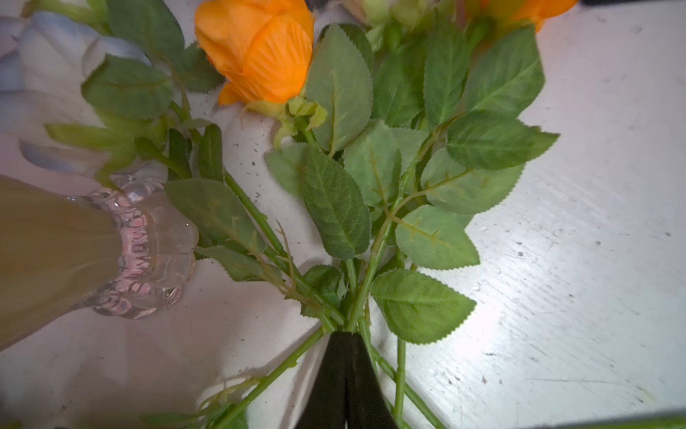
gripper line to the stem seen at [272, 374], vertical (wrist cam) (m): down 0.067
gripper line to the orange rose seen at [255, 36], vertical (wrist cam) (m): up 0.107
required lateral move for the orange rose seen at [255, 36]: left
